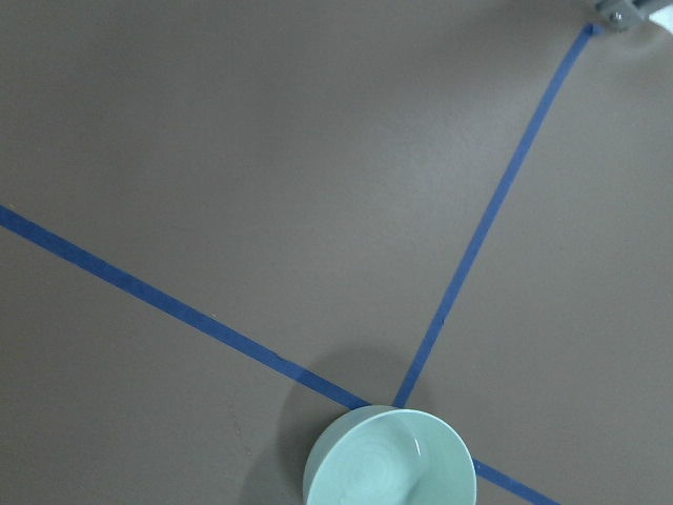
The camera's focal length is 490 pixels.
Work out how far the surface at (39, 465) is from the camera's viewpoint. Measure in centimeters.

That's 28.4 centimeters.

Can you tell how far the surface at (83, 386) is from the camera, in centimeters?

29.0 centimeters, roughly.

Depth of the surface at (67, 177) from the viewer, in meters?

It's roughly 0.285 meters from the lens.

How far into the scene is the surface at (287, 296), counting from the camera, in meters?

About 0.327 meters from the camera.

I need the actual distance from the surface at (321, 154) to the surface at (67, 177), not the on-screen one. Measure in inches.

Around 6.1 inches.

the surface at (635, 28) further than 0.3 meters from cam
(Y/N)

Y

